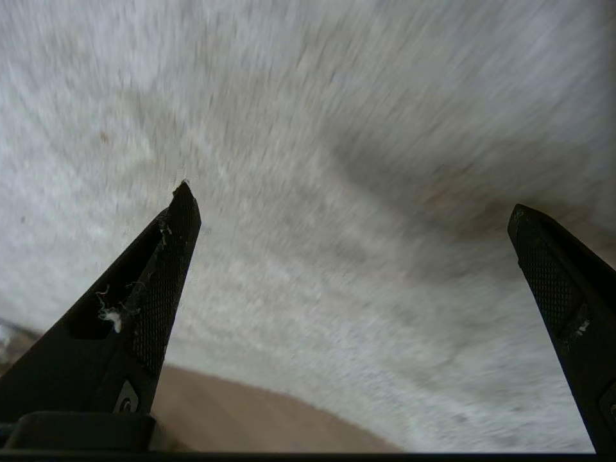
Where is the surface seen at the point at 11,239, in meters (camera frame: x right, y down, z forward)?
(-0.325, 0.010, 0.470)

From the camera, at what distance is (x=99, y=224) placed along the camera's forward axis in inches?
12.86

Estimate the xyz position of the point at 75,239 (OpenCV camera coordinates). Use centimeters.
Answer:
(-20.4, 0.8, 37.6)

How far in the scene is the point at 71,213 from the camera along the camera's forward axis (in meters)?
0.337

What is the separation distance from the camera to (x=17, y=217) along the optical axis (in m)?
0.408

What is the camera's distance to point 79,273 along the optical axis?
44.0cm

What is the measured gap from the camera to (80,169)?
10.62 inches

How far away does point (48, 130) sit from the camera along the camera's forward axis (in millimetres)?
251

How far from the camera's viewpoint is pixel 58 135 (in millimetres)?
249

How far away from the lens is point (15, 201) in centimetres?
37.6

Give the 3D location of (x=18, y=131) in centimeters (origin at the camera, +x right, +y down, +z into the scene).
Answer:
(-18.4, -6.3, 27.3)

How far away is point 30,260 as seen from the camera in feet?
1.627
